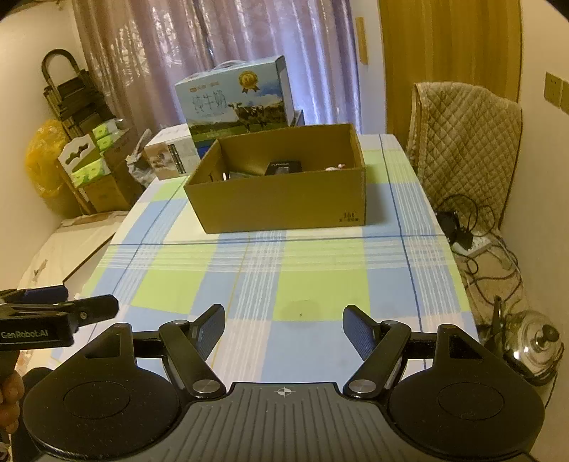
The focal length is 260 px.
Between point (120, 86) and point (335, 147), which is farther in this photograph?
point (120, 86)

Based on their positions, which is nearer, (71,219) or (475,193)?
(475,193)

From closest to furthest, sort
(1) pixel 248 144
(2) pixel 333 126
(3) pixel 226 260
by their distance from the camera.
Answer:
(3) pixel 226 260 < (2) pixel 333 126 < (1) pixel 248 144

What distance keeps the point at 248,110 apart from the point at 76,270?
2.991ft

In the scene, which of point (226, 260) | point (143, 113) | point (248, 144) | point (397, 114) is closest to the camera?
point (226, 260)

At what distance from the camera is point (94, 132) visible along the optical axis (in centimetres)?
123.7

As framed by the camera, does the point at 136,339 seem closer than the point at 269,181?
Yes

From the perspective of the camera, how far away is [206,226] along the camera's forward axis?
21.55 inches

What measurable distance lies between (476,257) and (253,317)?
791mm

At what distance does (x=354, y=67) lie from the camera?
1.237 m

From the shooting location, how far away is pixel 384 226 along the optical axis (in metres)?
0.489

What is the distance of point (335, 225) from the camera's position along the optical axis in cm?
50.5

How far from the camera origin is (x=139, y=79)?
4.582 ft

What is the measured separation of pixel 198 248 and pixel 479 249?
0.871 m

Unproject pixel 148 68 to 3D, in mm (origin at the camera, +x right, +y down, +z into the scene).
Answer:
(-936, -1210, 1335)

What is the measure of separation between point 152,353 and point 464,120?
897 mm

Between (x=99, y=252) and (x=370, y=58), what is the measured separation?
4.318 ft

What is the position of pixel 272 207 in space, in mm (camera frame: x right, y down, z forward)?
(-23, -71, 487)

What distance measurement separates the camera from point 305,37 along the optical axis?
1155mm

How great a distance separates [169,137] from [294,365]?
719 millimetres

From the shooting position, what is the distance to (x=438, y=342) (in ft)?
0.234

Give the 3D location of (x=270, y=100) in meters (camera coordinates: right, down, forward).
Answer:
(-0.036, -0.348, 0.567)

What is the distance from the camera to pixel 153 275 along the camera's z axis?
1.650ft
